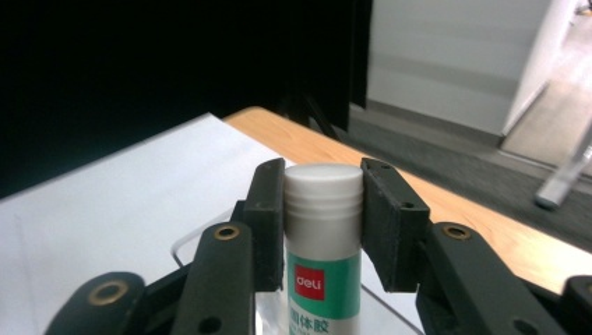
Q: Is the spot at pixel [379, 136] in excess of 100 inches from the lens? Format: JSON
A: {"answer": false}
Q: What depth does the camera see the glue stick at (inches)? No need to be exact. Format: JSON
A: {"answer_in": 4}
